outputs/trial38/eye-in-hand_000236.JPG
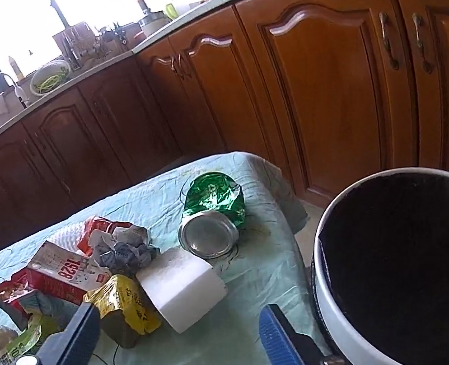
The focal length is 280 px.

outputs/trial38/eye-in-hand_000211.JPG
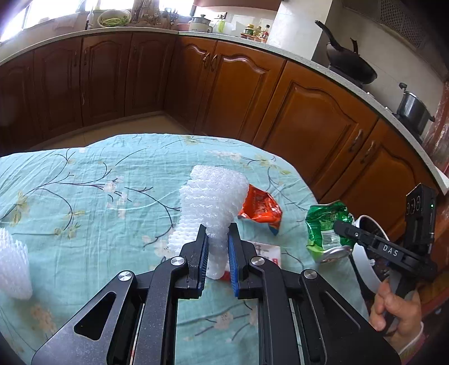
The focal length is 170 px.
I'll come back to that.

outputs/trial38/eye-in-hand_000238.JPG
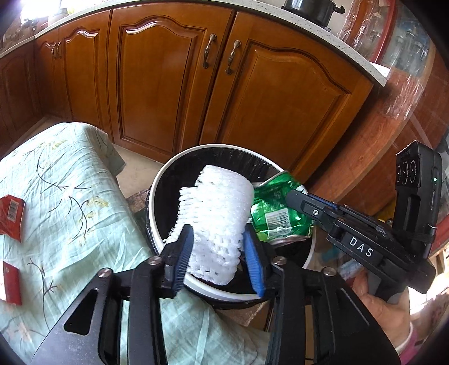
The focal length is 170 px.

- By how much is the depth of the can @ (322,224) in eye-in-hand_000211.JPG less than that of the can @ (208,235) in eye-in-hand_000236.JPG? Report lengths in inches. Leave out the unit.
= 2.2
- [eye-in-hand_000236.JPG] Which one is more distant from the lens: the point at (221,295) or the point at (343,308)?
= point at (221,295)
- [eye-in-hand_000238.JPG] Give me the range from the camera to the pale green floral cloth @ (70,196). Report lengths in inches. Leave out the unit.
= 6.0
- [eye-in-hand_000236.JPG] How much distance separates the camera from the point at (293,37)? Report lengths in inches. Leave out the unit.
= 23.5
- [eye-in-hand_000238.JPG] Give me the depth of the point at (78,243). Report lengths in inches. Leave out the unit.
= 5.0
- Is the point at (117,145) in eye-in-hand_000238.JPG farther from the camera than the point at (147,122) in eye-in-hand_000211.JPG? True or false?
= False.
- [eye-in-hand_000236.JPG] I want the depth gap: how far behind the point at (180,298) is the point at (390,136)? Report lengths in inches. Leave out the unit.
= 14.5
